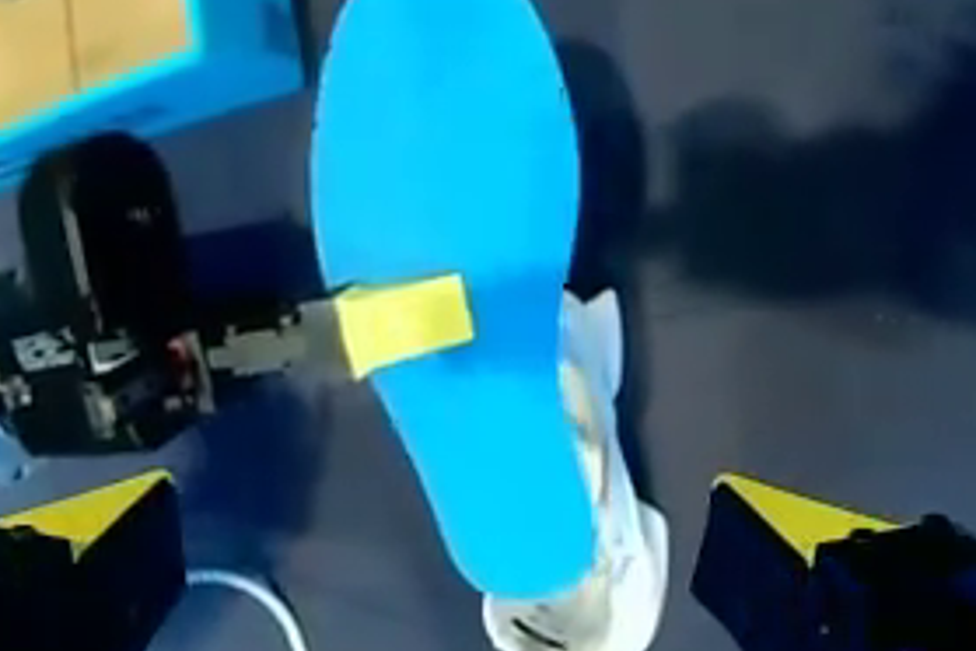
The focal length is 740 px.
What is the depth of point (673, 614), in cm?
47.9
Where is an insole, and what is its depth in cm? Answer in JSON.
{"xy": [446, 166], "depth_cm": 23.4}
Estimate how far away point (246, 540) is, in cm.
56.9
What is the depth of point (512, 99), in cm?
23.2
